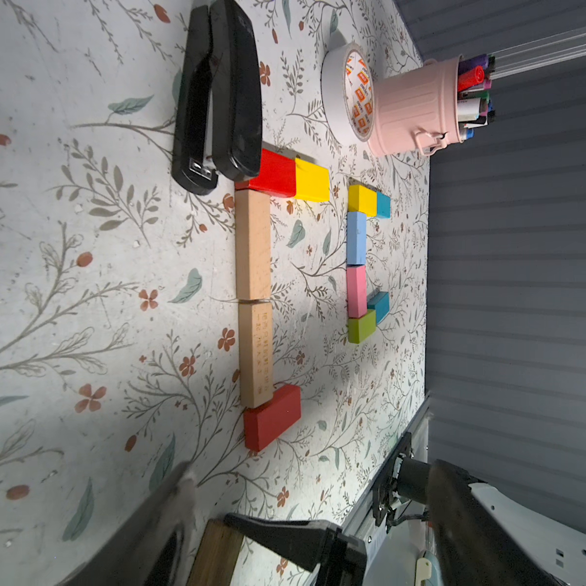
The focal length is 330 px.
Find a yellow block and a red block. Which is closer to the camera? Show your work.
Yellow block: pixel (312, 177), depth ≈ 30.2 cm
Red block: pixel (267, 420), depth ≈ 26.4 cm
Compare the depths: 26.4 < 30.2
Closer: red block
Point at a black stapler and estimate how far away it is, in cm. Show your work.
Pixel: (221, 62)
Edge pixels: (179, 94), (261, 100)
Size in the image = sqrt((261 - 179)^2 + (100 - 94)^2) = 82 px
True size ≈ 5.0 cm
Depth = focal length * true size / size in the image = 330 * 5.0 / 82 = 20.1 cm
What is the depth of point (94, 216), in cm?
16.1
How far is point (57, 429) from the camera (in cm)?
15.2
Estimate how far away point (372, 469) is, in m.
0.52
